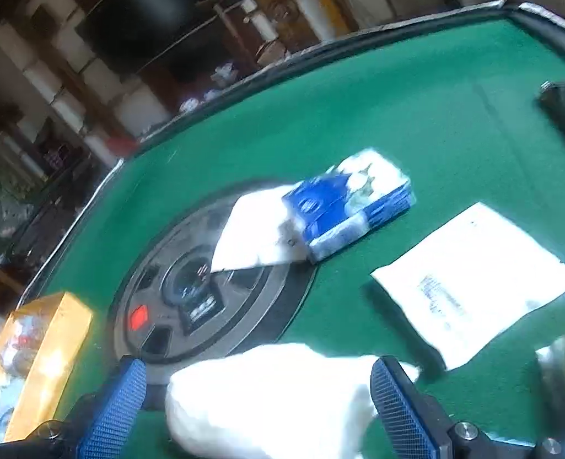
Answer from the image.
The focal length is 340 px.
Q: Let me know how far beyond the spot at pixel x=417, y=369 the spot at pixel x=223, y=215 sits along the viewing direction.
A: 17.6 centimetres
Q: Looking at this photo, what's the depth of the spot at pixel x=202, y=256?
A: 28.3 centimetres
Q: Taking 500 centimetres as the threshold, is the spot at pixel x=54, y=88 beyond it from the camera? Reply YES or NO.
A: NO
